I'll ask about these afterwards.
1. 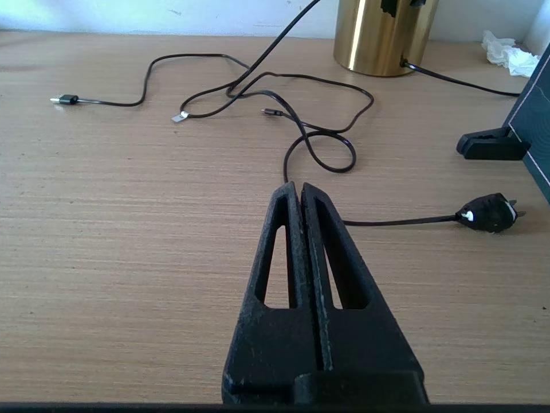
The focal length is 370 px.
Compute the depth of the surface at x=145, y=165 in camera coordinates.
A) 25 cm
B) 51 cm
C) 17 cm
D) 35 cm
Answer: D
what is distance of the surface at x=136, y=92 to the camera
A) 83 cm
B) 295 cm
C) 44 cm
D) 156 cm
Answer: C
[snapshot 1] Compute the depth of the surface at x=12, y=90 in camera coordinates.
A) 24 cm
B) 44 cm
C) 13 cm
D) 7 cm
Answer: B
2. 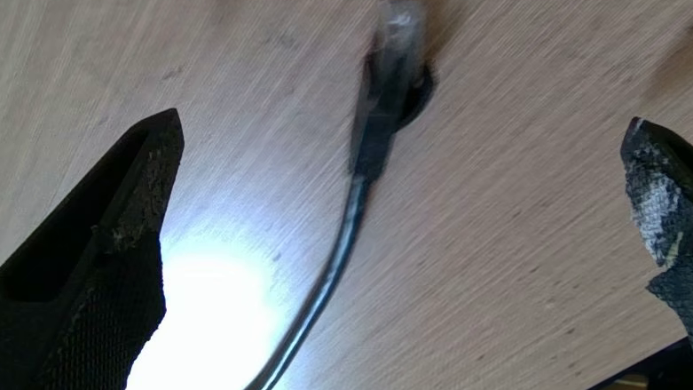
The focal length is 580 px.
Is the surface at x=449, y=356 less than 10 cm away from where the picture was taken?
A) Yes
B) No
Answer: B
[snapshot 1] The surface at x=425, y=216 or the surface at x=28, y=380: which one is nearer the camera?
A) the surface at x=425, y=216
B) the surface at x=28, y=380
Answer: B
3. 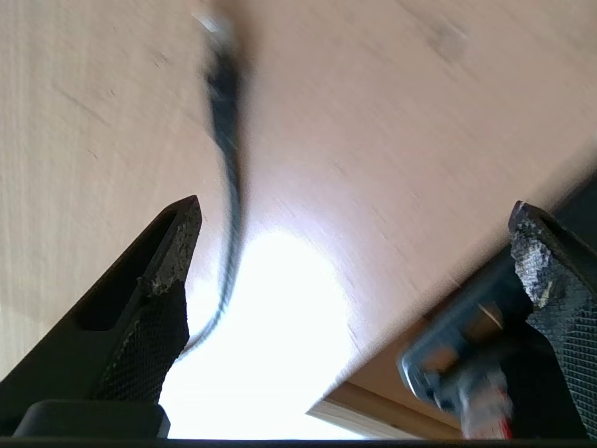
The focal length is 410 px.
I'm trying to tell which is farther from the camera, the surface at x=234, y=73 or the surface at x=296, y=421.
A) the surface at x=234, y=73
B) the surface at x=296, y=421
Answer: B
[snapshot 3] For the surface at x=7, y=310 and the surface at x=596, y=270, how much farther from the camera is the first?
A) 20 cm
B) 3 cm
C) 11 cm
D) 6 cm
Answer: A
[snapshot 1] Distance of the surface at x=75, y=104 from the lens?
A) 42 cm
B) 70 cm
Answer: A
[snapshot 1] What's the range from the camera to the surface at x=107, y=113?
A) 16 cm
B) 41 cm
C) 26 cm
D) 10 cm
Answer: B
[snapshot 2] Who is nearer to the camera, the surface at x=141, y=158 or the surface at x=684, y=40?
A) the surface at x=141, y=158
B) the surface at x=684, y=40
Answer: A
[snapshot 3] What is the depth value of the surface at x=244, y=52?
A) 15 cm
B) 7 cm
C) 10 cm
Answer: A
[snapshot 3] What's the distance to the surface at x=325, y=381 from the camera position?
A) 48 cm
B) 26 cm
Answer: B
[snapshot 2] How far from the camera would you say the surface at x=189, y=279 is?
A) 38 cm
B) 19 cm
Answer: B
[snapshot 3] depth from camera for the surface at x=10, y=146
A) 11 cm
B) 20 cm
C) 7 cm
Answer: B
